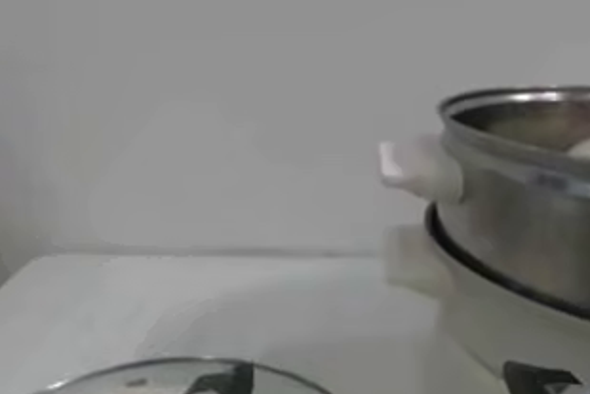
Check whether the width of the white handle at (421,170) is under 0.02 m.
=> No
